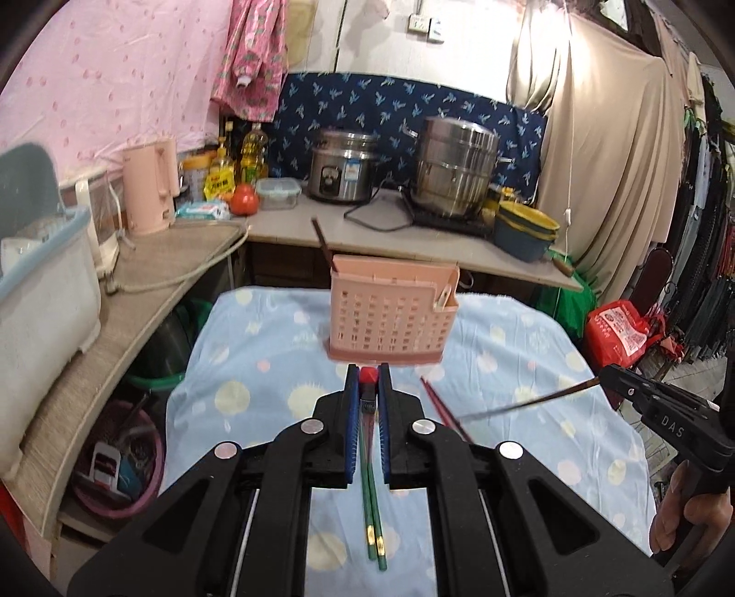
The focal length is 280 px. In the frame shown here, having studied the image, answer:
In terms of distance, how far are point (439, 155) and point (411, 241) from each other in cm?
29.0

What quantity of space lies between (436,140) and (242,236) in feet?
2.04

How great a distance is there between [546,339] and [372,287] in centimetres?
39.8

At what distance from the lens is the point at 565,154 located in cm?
84.1

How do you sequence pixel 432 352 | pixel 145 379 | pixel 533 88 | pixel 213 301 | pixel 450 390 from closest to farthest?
pixel 450 390, pixel 432 352, pixel 145 379, pixel 213 301, pixel 533 88

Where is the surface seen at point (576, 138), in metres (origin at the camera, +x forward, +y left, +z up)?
(0.791, -0.860, 0.659)

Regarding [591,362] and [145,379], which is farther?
[591,362]

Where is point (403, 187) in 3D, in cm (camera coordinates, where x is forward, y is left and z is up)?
(121.7, -15.9, 50.7)

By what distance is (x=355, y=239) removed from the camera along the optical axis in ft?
2.39

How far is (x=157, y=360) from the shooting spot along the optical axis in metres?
0.51

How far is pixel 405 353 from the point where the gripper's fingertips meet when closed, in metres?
0.30

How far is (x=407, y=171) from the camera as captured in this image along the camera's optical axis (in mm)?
1160

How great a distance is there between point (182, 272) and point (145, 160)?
0.34m

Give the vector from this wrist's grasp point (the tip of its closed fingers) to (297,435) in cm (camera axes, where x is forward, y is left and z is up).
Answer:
(-6.2, 1.9, -0.2)

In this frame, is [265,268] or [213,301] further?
[265,268]

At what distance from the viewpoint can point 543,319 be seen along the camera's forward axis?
53.3 cm

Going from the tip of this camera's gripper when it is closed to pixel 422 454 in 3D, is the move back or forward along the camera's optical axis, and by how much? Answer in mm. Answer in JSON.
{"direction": "back", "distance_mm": 63}

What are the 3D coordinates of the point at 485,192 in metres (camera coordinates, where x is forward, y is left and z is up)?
(0.860, -0.401, 0.360)

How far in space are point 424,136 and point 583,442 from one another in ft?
2.94

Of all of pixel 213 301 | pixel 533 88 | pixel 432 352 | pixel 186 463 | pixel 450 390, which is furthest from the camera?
pixel 533 88

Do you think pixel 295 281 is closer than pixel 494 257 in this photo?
No

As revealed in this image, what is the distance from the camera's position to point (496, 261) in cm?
77.2

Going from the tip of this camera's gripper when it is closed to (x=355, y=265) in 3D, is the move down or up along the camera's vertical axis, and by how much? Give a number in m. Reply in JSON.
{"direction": "up", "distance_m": 0.081}

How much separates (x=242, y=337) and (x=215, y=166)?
2.183ft

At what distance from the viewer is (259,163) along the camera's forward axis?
2.969ft

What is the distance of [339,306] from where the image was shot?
376 millimetres

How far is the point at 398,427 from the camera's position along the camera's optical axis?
2.96 inches
